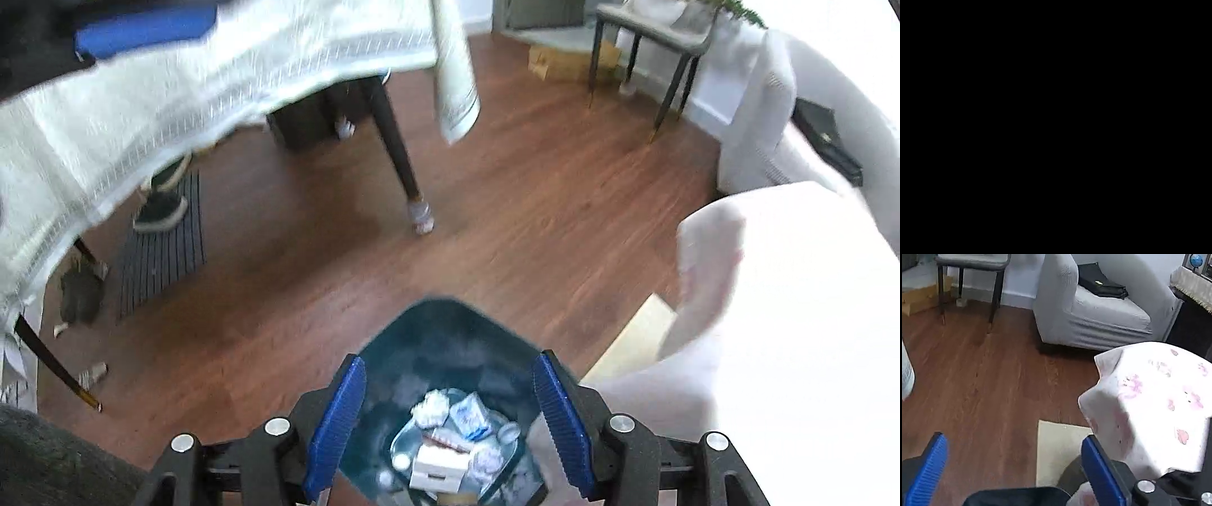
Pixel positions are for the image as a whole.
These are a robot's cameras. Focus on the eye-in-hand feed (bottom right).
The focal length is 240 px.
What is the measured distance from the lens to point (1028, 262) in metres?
1.563

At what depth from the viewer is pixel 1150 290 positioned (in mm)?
1251

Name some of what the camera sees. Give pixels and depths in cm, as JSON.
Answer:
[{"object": "grey armchair", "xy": [1092, 300], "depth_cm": 115.8}, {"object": "beige mat", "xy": [1055, 448], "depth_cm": 86.8}, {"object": "chair", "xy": [1000, 256], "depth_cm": 124.1}, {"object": "pink-flowered cloth", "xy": [1189, 409], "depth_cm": 36.2}]

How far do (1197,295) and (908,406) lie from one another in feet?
5.916

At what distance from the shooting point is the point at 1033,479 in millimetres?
746

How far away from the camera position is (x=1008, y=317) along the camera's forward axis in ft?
5.226

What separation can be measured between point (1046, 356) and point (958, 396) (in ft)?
1.832

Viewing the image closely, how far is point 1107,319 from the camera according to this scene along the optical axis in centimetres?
117.2

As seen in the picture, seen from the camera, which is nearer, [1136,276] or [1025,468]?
[1025,468]

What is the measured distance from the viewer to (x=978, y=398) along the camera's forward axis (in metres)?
0.952

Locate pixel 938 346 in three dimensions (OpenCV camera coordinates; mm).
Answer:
(-624, -178, 1148)

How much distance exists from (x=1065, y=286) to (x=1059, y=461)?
0.738 meters

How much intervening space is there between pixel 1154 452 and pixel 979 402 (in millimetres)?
800

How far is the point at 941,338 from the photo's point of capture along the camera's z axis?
3.965 ft

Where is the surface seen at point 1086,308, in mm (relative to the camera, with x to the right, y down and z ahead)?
(151, -345, 1124)

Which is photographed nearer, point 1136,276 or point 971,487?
point 971,487

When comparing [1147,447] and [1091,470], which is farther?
[1147,447]

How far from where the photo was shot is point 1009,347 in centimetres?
129.3
